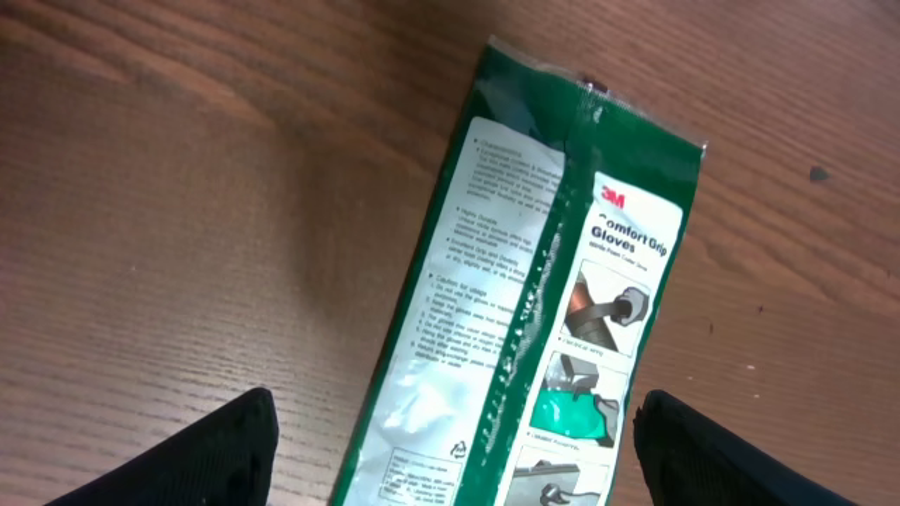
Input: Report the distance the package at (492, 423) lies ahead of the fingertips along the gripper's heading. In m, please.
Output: 0.088 m
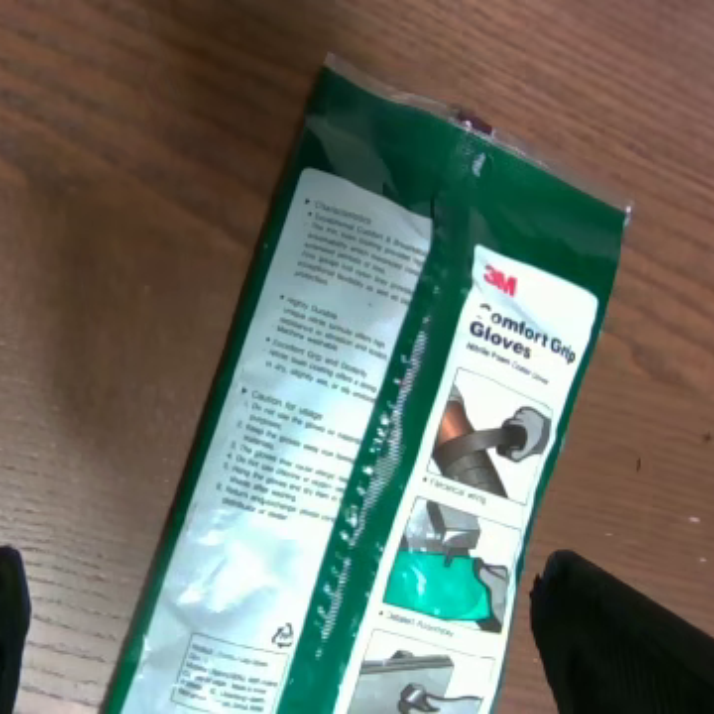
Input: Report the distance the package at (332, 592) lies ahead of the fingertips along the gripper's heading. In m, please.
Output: 0.089 m
